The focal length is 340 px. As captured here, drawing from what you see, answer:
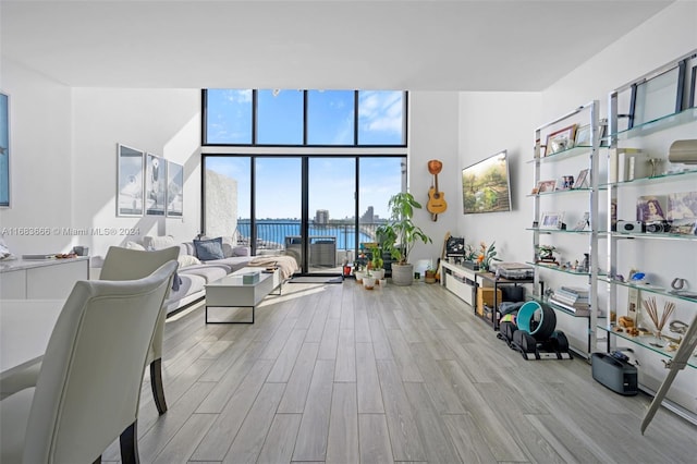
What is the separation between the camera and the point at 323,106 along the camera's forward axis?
6.93m

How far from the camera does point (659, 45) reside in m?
2.22

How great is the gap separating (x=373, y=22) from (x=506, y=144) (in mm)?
2804

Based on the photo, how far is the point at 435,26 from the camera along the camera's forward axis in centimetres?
242

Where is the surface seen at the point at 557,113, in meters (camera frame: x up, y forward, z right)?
(1.15, 3.34, 2.03)

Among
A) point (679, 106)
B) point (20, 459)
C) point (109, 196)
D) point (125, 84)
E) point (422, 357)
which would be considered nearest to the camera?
point (20, 459)

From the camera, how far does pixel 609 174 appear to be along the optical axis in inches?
97.5

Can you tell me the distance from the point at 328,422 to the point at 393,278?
4.34m

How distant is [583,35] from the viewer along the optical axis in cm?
250

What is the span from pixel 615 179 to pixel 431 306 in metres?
2.62

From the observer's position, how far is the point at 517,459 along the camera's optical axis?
158 centimetres

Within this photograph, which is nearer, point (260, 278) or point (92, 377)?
point (92, 377)

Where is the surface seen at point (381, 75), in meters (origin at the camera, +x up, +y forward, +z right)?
(1.48, 3.26, 0.31)

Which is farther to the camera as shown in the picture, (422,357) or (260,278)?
(260,278)

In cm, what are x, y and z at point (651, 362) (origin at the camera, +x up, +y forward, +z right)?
(-85, 225, 199)

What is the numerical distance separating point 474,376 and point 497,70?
2.61 metres

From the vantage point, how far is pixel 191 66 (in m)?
3.07

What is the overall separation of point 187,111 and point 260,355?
516 cm

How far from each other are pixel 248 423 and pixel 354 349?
126cm

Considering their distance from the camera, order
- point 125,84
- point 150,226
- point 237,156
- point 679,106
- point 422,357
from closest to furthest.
point 679,106 < point 422,357 < point 125,84 < point 150,226 < point 237,156

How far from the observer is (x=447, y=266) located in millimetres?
5664

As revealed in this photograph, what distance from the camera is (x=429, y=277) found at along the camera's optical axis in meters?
6.26

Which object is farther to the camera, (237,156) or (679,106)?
(237,156)
